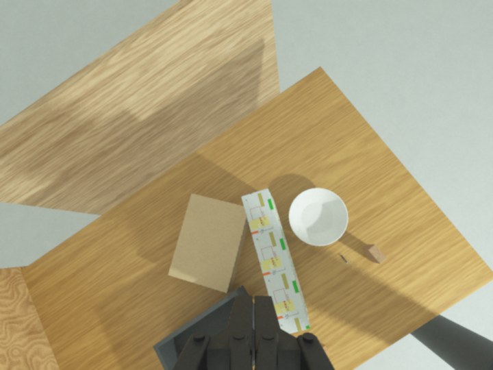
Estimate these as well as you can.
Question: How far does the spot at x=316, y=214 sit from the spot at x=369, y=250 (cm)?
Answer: 12.3cm.

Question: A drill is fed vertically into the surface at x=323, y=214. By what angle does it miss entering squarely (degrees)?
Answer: 0 degrees.

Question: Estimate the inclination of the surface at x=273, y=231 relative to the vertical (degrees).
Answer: 90 degrees.

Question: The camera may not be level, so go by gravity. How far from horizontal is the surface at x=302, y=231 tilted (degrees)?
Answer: 51 degrees.

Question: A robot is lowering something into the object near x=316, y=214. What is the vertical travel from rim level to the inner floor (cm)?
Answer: 3.0cm.

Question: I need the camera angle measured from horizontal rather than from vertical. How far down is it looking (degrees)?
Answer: 76 degrees.

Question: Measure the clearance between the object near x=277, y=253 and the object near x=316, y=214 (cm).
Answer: 1.8cm.

